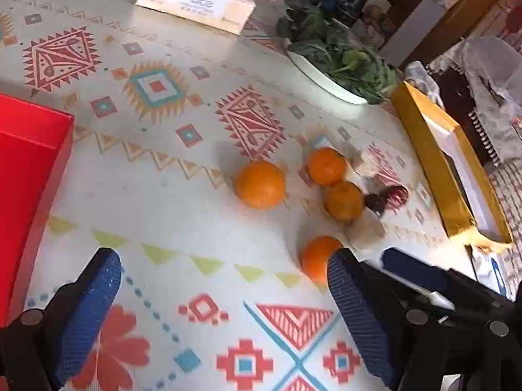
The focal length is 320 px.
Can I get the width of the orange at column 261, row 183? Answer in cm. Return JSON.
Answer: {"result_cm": 3.4}
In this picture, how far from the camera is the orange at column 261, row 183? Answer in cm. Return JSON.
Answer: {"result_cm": 21.4}
